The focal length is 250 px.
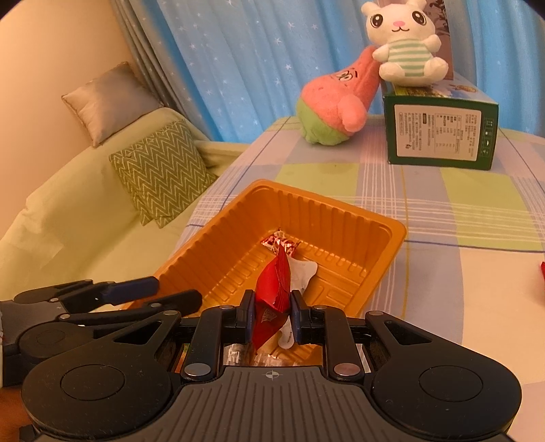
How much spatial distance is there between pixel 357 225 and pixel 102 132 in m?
1.252

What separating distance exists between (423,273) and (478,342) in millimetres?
106

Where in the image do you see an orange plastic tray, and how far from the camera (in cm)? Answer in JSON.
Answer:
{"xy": [344, 217], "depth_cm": 27.1}

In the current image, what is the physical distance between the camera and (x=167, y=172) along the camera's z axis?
1.051 metres

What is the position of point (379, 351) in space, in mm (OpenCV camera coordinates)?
(34, 37, 69)

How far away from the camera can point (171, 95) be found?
1.180 metres

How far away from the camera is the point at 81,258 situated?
0.984m

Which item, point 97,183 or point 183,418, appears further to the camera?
point 97,183

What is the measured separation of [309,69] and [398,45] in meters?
0.489

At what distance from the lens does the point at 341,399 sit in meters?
0.046

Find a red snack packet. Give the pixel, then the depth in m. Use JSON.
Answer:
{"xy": [272, 289], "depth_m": 0.129}

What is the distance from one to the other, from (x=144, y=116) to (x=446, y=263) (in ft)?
4.496

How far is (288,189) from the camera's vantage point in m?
0.317

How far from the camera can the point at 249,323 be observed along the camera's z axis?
0.095 meters

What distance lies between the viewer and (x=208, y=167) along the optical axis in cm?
125.5

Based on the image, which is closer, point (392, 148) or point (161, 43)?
point (392, 148)

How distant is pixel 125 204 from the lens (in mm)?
1099

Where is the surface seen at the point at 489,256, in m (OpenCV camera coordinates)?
(0.270, 0.027, 0.229)

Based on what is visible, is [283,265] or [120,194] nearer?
[283,265]
